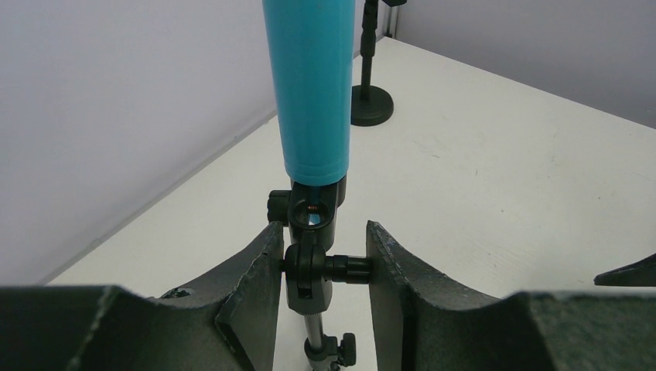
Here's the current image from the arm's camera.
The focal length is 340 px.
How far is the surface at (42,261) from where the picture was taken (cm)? 44.3 centimeters
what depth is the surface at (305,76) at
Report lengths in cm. 10.9 centimeters
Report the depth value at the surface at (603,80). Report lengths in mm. 622 millimeters
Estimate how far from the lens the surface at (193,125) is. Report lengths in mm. 533 millimeters
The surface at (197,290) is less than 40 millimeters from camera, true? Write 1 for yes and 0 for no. 0
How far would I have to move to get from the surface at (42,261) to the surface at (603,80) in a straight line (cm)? 98.3 centimeters
